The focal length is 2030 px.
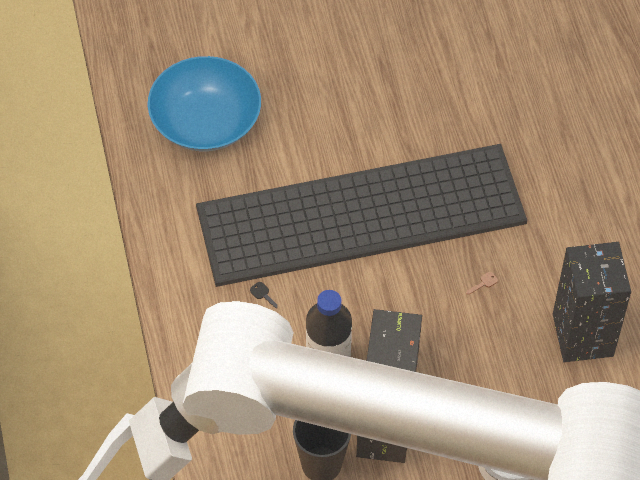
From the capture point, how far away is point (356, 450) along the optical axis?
2.571 metres

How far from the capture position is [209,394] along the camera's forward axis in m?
2.156

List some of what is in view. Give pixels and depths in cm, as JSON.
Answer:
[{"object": "key", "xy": [485, 281], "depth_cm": 272.3}, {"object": "keyboard", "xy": [359, 214], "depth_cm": 276.1}]

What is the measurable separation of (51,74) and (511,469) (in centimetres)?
203.1

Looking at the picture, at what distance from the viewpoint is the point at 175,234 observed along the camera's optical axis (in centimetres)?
276.3

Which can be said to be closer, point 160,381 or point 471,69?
point 160,381

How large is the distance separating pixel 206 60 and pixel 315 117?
17.4 cm

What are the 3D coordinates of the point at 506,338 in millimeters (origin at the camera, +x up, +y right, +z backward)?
(-130, 246, -2681)

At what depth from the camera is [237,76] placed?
2861mm

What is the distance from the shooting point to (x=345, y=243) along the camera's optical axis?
2.737 meters

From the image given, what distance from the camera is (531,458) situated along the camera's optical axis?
6.532 ft

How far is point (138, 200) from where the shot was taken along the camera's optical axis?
9.157 ft

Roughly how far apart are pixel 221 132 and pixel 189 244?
0.186 metres

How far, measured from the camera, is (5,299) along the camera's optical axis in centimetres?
358.6

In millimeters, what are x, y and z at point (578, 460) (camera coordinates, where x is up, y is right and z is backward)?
(-211, 247, -1941)

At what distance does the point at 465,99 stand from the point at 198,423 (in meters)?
0.853

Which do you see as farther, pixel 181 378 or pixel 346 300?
pixel 346 300

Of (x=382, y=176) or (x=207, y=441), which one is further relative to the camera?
(x=382, y=176)
